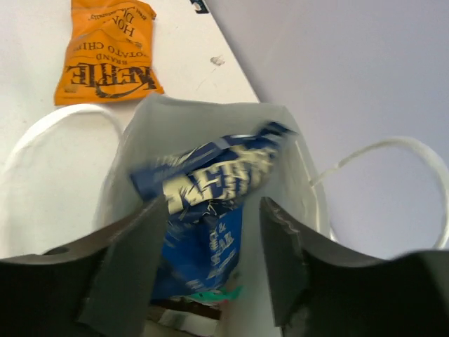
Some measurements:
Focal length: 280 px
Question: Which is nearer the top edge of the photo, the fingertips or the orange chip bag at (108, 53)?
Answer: The orange chip bag at (108, 53).

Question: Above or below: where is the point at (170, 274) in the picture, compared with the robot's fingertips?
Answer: Below.

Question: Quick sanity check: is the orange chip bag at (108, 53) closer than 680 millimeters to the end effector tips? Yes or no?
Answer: Yes.

